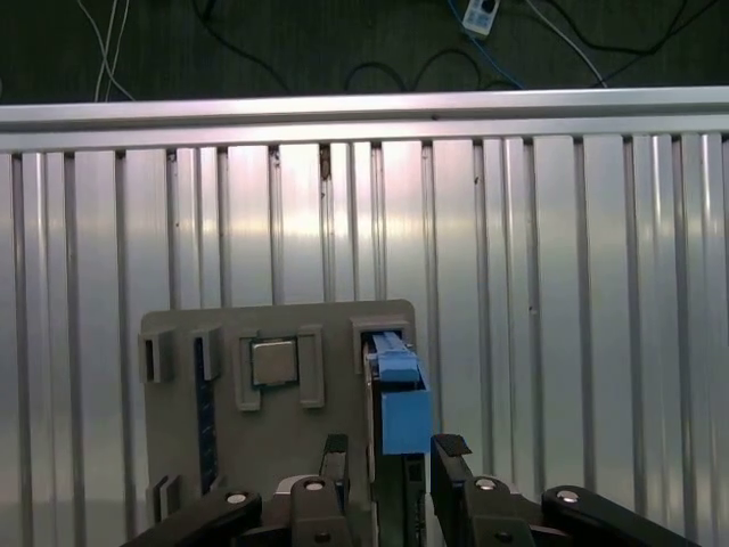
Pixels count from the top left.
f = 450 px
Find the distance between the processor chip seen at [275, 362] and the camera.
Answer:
It's about 13 in away.
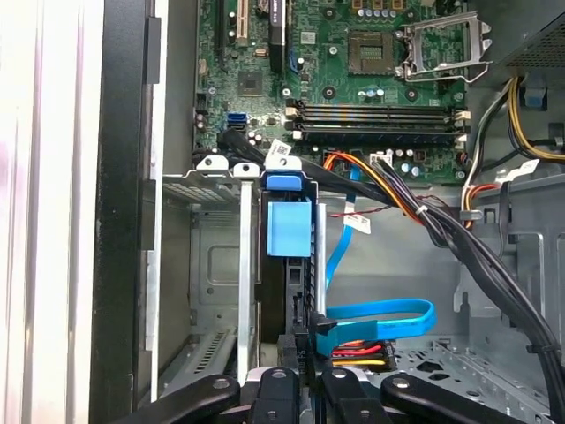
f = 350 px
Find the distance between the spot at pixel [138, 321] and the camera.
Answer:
It's about 6 in away.
